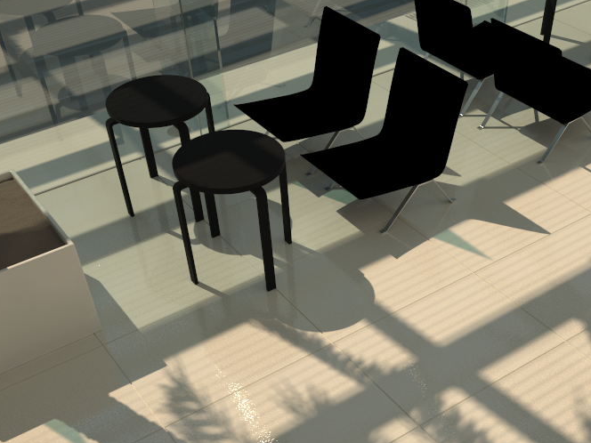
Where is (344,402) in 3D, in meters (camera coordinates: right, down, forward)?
(0.27, 0.99, 4.24)

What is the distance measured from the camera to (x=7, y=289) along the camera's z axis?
172 inches

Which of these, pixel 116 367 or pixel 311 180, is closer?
pixel 116 367

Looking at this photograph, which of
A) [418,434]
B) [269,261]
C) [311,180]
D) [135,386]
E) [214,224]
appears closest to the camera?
[418,434]

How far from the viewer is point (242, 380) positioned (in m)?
4.43

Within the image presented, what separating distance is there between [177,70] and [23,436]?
10.6 feet

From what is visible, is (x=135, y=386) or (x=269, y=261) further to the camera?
(x=269, y=261)

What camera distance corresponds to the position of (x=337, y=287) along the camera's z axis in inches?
200

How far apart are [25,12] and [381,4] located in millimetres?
3009

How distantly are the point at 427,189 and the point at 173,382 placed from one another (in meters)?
2.56

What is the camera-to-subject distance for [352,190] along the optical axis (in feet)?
17.6

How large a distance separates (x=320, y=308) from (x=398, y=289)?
527mm

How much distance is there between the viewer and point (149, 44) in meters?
6.19

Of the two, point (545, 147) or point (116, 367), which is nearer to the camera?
point (116, 367)

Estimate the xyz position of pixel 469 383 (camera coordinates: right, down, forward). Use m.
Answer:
(0.99, 0.90, 4.30)

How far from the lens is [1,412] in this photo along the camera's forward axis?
4.33 metres

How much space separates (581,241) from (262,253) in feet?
7.18

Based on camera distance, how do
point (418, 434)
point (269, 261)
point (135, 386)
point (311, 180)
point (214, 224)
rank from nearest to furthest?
1. point (418, 434)
2. point (135, 386)
3. point (269, 261)
4. point (214, 224)
5. point (311, 180)

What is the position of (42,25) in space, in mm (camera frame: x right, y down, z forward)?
(-1676, -1256, 5710)

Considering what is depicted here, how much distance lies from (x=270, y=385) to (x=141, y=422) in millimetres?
750

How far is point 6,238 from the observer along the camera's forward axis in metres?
4.62

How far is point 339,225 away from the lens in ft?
18.5

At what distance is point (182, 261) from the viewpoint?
539cm
